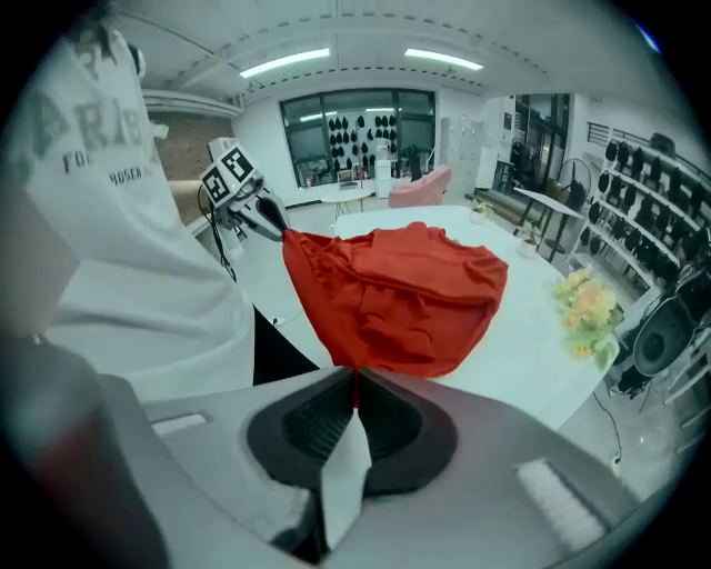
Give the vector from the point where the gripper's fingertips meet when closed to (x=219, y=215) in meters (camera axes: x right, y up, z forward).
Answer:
(-0.254, 0.188, 0.151)

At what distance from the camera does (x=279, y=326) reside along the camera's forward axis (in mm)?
1331

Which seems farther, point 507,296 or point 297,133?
point 297,133

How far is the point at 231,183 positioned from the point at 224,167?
0.099 ft

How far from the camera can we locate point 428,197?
67.20 inches

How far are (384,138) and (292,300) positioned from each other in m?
4.197

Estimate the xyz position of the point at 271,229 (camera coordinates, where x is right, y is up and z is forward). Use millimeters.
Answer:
(-161, 107, 296)

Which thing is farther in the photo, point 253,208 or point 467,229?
point 467,229

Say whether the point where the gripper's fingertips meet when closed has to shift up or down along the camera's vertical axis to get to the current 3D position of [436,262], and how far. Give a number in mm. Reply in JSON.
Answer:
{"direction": "up", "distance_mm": 99}

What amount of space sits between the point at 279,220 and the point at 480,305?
42.0 centimetres

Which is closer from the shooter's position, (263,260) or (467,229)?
(467,229)

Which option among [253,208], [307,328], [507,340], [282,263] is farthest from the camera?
[282,263]

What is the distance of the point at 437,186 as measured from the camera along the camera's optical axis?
5.257 ft

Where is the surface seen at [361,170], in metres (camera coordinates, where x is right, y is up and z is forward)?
(0.168, 2.844, 3.702)

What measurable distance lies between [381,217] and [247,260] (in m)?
2.320

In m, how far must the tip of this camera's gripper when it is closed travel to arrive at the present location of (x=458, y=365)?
0.188

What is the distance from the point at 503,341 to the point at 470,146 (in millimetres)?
4709

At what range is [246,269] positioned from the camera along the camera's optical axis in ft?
6.707

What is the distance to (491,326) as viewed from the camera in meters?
0.247

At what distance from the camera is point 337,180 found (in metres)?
3.844

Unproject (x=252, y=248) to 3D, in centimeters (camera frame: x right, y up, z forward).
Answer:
(-168.5, 60.0, 248.7)

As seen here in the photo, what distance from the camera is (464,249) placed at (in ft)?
1.238

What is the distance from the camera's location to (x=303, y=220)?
3219mm

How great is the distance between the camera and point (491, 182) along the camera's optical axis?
10.531 ft

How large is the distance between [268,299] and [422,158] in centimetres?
460.8

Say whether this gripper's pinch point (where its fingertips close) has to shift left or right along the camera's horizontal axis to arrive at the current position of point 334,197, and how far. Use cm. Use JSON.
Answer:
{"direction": "left", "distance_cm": 18.5}

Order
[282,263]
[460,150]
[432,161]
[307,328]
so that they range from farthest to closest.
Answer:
[432,161]
[460,150]
[282,263]
[307,328]
